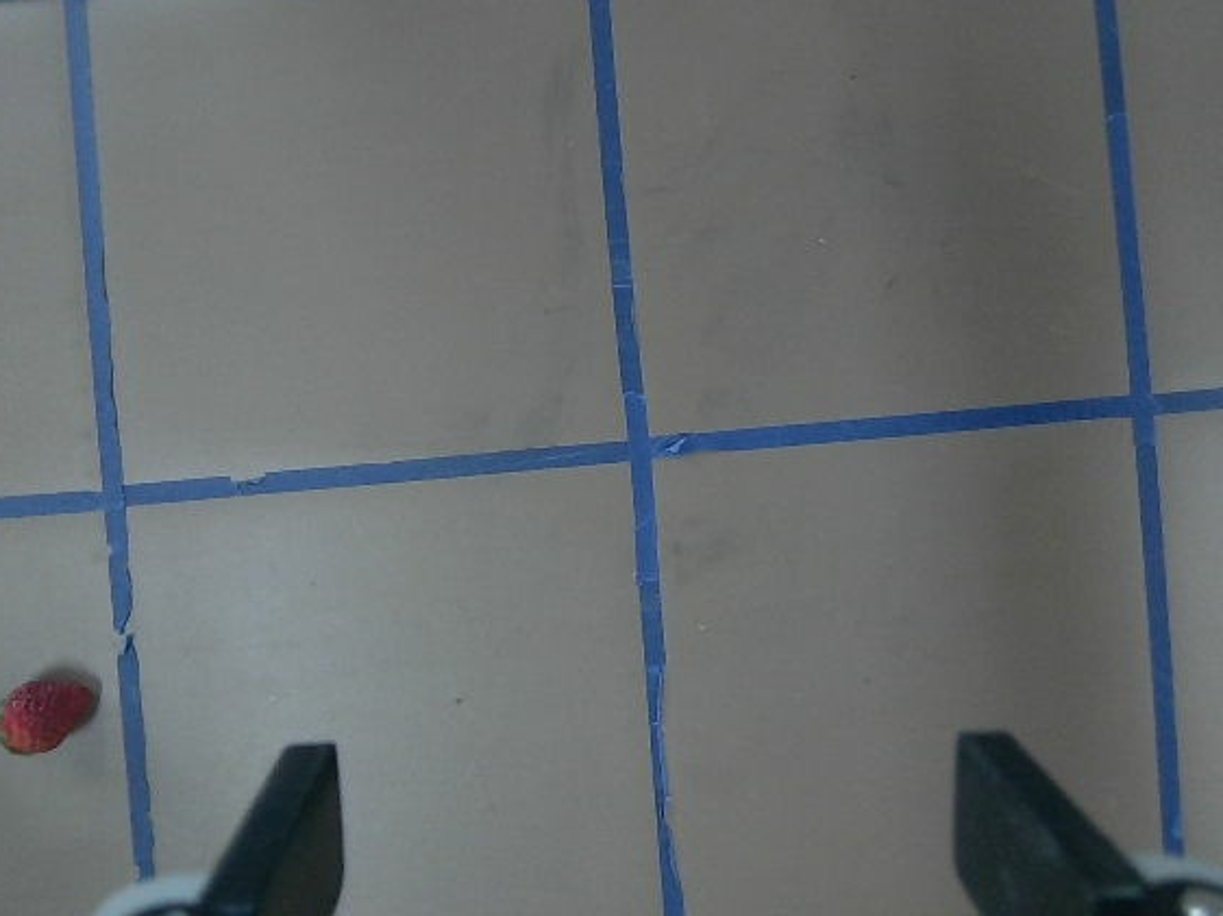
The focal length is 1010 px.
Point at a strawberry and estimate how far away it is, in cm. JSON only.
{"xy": [42, 710], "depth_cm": 44.0}
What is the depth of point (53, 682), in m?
0.46
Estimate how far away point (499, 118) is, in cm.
46.4
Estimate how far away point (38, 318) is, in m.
0.46
